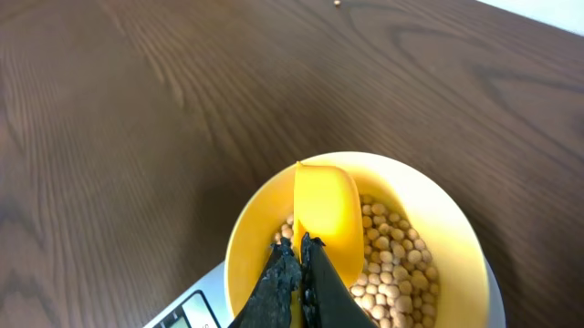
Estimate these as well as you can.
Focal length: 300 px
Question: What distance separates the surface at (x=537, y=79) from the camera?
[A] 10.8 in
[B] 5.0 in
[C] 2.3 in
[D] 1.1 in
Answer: [A] 10.8 in

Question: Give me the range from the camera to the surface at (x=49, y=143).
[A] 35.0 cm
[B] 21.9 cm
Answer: [A] 35.0 cm

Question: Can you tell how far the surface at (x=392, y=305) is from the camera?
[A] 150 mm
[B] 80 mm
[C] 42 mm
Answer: [A] 150 mm

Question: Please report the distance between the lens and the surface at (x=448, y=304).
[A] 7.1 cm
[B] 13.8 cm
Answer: [B] 13.8 cm

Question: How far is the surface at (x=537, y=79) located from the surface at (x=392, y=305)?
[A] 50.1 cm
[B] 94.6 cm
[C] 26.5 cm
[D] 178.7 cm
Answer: [C] 26.5 cm

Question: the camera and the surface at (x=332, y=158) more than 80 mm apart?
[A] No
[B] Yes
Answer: [B] Yes

